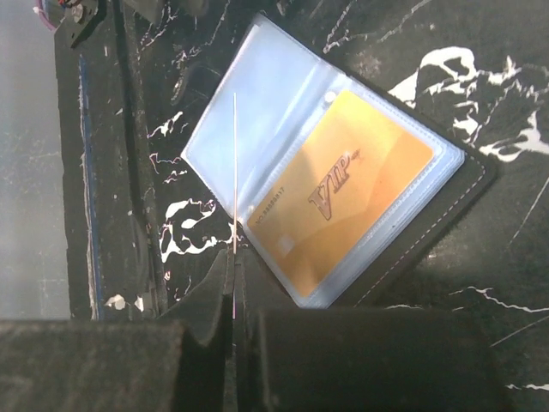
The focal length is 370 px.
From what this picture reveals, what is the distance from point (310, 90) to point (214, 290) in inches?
4.92

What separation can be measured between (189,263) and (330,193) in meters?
0.12

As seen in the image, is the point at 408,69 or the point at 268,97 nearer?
the point at 408,69

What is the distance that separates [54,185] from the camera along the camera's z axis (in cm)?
39.2

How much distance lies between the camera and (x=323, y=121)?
0.594 feet

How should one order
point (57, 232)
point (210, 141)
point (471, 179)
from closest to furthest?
point (471, 179) → point (210, 141) → point (57, 232)

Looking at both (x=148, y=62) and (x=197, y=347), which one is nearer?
(x=197, y=347)

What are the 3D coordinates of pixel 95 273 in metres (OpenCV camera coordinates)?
(-0.162, 0.061, 0.321)

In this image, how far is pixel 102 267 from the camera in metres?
0.32

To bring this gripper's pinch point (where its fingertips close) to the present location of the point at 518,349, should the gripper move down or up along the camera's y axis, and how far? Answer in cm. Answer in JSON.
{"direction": "down", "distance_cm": 3.0}

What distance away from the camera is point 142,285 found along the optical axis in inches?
11.14

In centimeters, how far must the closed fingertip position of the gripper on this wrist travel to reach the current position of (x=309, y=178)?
5.8

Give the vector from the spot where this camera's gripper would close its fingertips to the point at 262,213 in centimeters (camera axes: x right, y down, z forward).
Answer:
(0.9, -1.7, 4.9)

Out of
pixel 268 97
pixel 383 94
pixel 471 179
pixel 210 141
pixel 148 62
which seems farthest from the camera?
pixel 148 62

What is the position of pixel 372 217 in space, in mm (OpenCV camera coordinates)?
(41, 5, 161)

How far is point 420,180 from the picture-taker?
5.94 inches

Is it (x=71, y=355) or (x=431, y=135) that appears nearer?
(x=71, y=355)

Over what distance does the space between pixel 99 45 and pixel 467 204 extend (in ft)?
1.19

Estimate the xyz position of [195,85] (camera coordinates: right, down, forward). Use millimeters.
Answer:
(-56, -84, 257)

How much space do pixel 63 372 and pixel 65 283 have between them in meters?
0.39

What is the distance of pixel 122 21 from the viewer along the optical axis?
33.2 centimetres

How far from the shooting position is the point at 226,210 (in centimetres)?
22.0

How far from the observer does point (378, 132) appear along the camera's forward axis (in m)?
0.16

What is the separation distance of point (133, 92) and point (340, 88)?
8.11 inches

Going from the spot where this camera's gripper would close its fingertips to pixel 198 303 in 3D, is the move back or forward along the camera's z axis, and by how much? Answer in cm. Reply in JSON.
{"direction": "back", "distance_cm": 6.1}

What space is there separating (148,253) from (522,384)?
23.8cm

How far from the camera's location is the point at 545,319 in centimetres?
13.3
